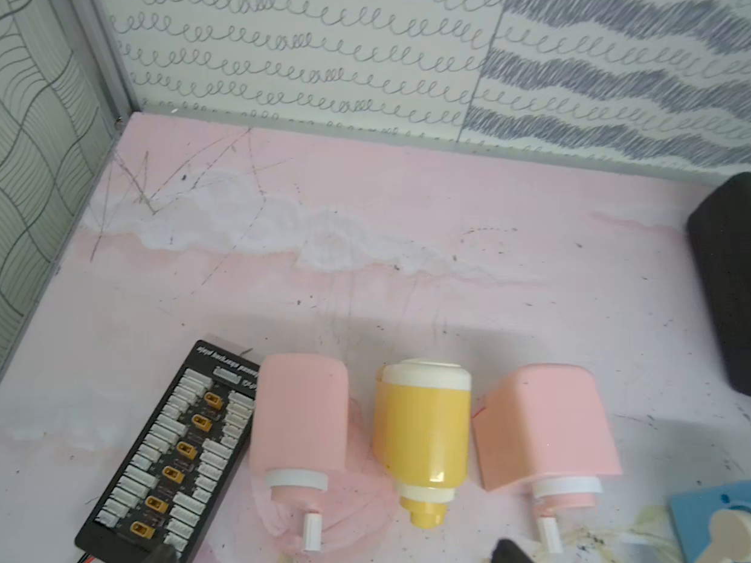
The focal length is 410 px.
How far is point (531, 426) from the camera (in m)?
0.231
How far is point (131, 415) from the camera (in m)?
0.297
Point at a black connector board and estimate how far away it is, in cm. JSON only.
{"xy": [171, 459], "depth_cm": 27.0}
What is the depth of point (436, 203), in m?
0.409
